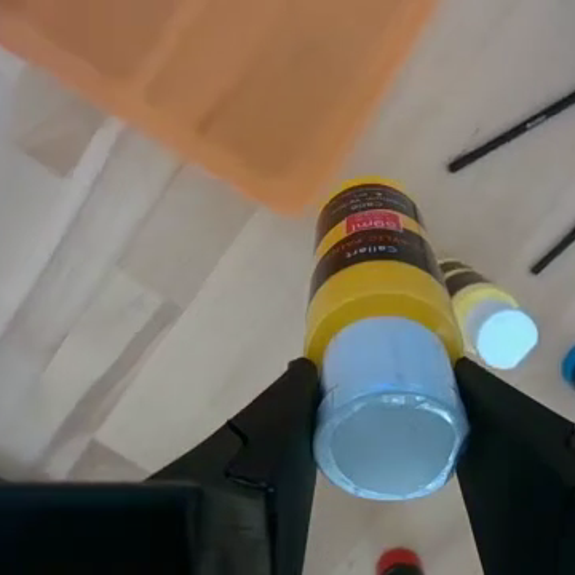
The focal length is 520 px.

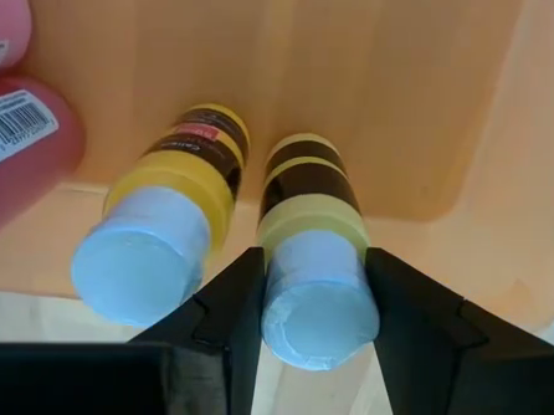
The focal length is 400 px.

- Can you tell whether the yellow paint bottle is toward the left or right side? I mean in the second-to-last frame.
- right
